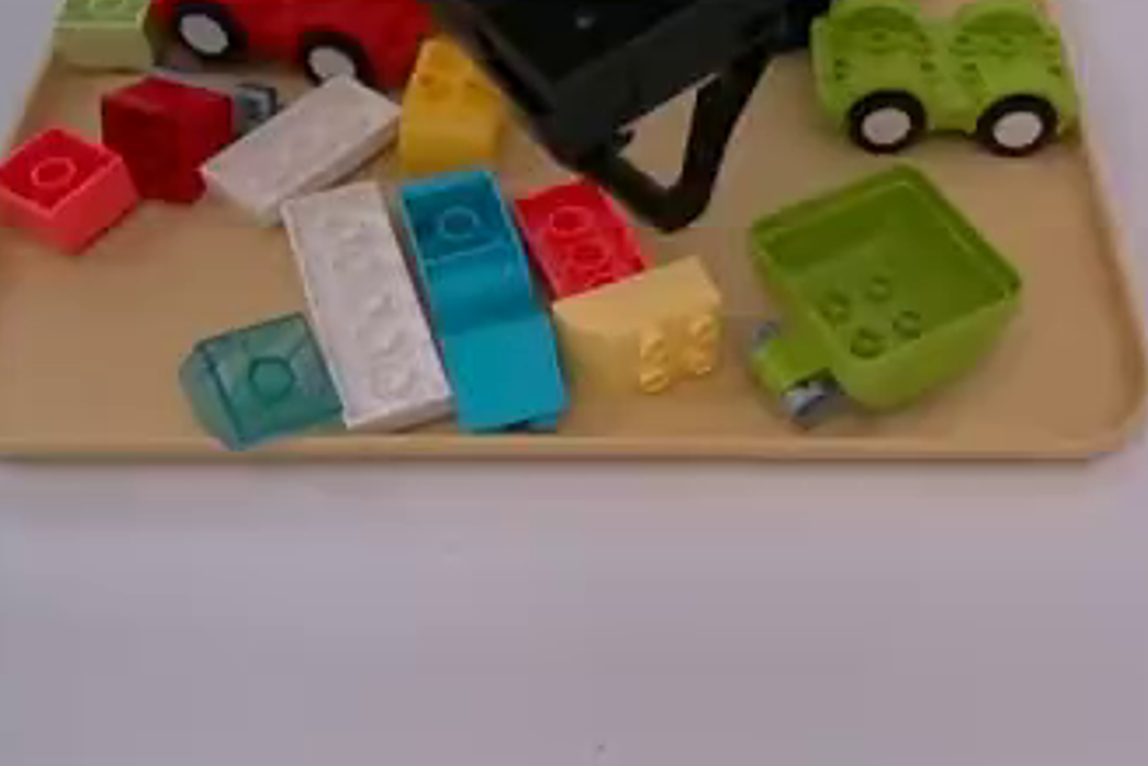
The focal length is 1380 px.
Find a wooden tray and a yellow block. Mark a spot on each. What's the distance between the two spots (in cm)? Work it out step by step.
Wooden tray: at (47, 355), depth ≈ 42.6 cm
Yellow block: at (649, 330), depth ≈ 40.8 cm
Offset in the image plane ≈ 19.0 cm
Depth offset = 42.6 − 40.8 = 1.8 cm
Straight-line distance = √(offset in the image plane² + depth offset²) = √(19.0² + 1.8²) = 19.1 cm
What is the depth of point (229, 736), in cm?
35.7
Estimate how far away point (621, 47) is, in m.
0.292
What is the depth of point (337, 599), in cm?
38.3
